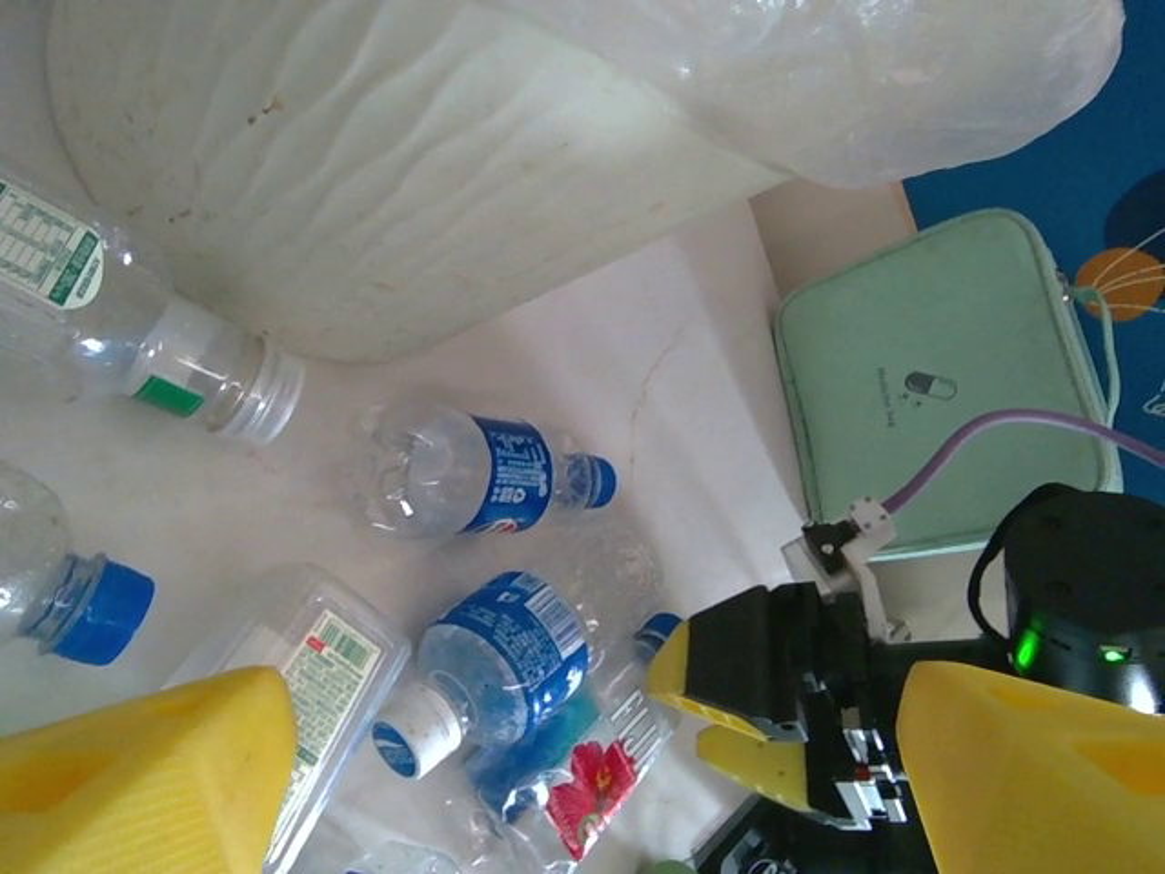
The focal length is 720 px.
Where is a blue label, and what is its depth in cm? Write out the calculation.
Pixel: (519, 490)
Opposite edges: (506, 531), (517, 422)
Span in pixels = √((517 - 506)² + (531 - 422)²) = 110 px
True span ≈ 5.0 cm
Distance = focal length · true span / span in pixels = 720 · 5.0 / 110 = 32.7 cm
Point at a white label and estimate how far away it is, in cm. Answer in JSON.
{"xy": [330, 669], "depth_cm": 23.6}
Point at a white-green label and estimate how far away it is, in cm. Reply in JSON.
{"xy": [50, 254], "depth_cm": 20.9}
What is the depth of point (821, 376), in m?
0.640
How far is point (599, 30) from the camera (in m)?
0.143
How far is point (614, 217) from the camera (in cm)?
22.2
